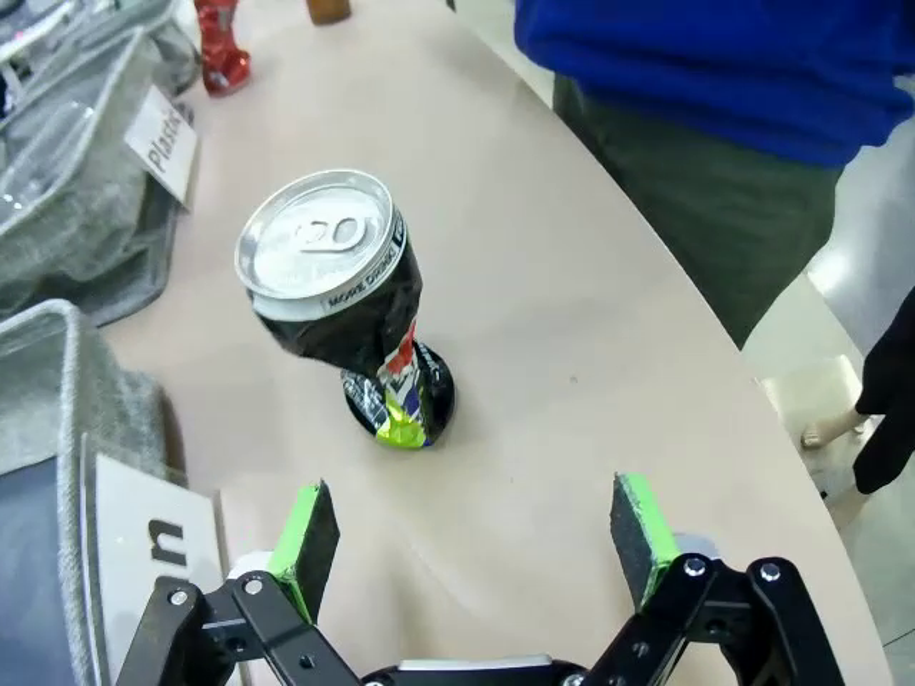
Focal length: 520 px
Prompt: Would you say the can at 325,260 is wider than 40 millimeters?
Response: Yes.

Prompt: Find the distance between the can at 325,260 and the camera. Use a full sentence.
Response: Relative to the camera, the can at 325,260 sits at a depth of 151 millimeters.

